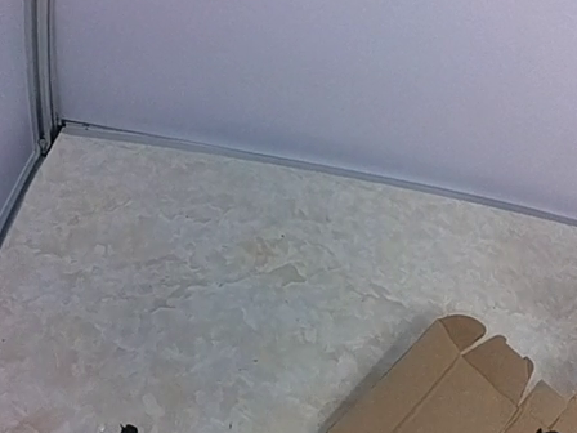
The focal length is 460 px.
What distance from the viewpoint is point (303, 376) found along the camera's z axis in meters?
0.429

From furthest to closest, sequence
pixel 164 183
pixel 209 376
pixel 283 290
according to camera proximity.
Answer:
1. pixel 164 183
2. pixel 283 290
3. pixel 209 376

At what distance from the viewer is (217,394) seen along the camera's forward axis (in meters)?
0.395

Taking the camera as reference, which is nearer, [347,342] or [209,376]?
[209,376]

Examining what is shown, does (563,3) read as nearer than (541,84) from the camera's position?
Yes

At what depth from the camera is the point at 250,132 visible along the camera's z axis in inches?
25.26

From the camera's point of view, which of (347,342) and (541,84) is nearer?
(347,342)

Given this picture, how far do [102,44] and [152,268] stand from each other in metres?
0.298

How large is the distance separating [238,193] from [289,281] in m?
0.144

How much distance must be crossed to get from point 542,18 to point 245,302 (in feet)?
1.731

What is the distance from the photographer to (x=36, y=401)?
343mm

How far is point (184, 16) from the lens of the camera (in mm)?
512

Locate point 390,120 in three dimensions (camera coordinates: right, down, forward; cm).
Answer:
(14.5, -13.9, 63.2)

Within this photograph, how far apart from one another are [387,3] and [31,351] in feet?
1.788

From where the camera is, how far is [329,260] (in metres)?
0.544

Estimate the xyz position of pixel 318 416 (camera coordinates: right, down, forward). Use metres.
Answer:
(0.026, 0.189, 0.402)

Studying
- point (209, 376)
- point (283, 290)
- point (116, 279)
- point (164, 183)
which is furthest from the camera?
point (164, 183)

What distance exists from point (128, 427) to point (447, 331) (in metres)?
0.345

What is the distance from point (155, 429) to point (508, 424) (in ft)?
1.161

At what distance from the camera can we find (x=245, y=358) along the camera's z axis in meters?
0.428

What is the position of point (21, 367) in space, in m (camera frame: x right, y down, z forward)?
(-0.253, 0.136, 0.360)

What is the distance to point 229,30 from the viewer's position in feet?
1.738

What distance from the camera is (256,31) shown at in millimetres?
533
